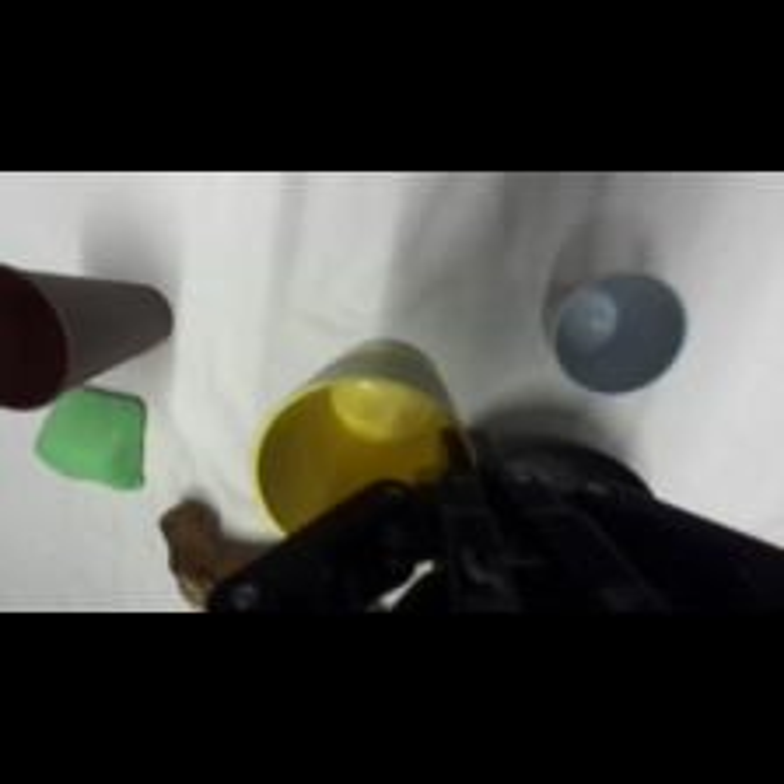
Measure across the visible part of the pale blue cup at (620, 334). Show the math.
Physical size ≈ 9.2 cm
Edges: (554, 334), (684, 334)
Size in pixels = 684 − 554 = 130 px
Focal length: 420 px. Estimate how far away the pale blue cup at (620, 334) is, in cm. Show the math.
Depth = focal length × physical size ÷ size in pixels = 420 × 9.2 ÷ 130 = 29.7 cm
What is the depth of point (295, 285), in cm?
35.5
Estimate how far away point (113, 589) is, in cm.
47.2
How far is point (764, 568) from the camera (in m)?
0.09
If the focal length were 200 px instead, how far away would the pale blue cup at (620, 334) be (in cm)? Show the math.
Depth = focal length × physical size ÷ size in pixels = 200 × 9.2 ÷ 130 = 14.2 cm
